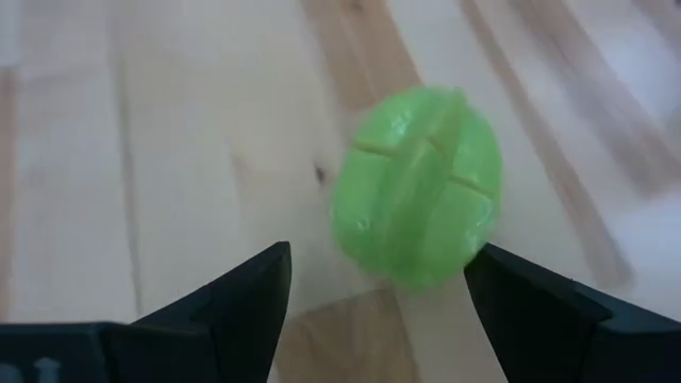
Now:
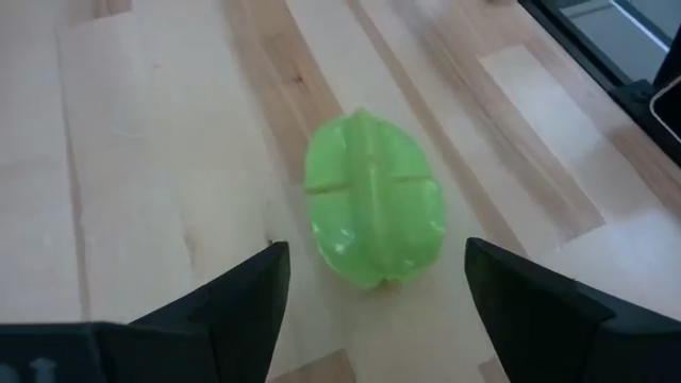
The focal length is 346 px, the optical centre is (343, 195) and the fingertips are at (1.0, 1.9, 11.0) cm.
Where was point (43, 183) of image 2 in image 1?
[88, 96]
